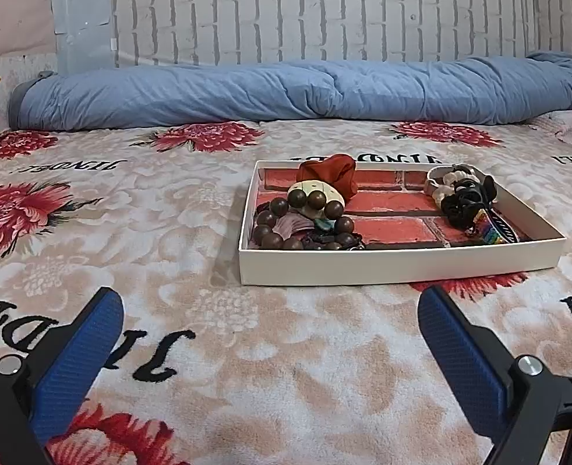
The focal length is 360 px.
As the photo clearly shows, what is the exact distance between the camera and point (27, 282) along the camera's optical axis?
0.28m

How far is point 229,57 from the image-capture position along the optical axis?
4.008ft

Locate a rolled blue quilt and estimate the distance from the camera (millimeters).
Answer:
(304, 101), 895 millimeters

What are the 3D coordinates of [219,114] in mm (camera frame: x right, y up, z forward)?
(-171, 304, 889)

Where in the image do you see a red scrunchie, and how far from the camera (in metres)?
(327,171), 0.408 metres

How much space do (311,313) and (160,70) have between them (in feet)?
3.11

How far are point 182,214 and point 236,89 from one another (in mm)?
583

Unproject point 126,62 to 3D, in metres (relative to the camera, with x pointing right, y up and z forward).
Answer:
(-0.627, 0.655, 1.196)

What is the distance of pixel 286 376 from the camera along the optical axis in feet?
0.71

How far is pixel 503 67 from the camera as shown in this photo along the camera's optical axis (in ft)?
2.96

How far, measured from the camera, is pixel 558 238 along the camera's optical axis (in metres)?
0.30

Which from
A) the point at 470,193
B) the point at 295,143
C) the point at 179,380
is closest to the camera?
the point at 179,380

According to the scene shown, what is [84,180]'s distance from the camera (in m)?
0.53

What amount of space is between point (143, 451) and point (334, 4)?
1399mm

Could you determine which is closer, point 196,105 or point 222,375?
point 222,375

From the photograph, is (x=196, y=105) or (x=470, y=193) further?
(x=196, y=105)

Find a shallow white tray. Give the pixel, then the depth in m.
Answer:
(397, 268), 0.292 m

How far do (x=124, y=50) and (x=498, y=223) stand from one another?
1.39 metres

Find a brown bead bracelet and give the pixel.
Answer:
(298, 221)

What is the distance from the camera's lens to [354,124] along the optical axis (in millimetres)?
875

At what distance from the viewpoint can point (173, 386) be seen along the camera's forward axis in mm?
203

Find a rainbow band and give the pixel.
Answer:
(487, 222)
